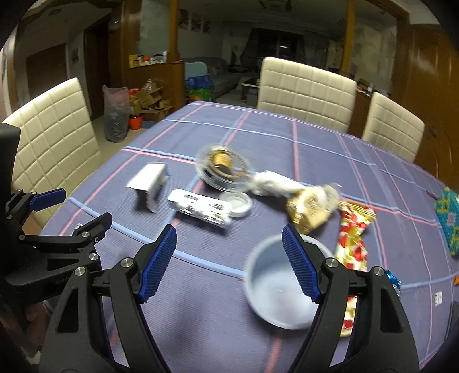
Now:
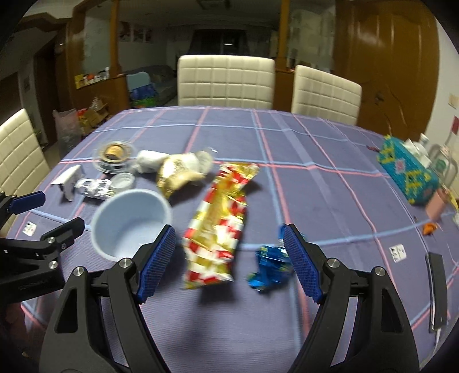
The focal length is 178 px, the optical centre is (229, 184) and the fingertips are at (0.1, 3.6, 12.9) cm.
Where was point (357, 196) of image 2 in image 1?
[422, 244]
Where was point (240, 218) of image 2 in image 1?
[364, 265]
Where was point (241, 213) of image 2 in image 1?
[365, 260]
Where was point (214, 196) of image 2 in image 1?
[346, 240]
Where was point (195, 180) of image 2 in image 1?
[327, 220]
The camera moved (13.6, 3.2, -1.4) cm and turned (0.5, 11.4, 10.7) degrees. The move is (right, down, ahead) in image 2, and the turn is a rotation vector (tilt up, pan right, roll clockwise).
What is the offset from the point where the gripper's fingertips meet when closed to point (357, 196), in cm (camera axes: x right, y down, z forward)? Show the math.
Match in image 1: (422, 244)
Lens distortion: too large to triangulate
Depth by eye ≈ 25.8 cm
Right of the camera ≈ 23.1 cm
Down from the camera ≈ 2.2 cm
Offset = (right, down, depth) - fingertips = (23.1, 2.2, 25.8) - (0.1, 3.6, 12.9) = (23.0, -1.4, 12.9) cm
Between the fingers? no
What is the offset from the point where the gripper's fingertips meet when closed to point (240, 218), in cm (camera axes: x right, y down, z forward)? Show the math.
Match in image 1: (364, 265)
Lens distortion: too large to triangulate
Depth by eye ≈ 19.5 cm
Right of the camera ≈ 1.3 cm
Down from the camera ≈ 3.9 cm
Offset = (right, down, depth) - fingertips = (1.3, 3.9, 19.5) - (0.1, 3.6, 12.9) = (1.2, 0.3, 6.6) cm
Between the fingers? no
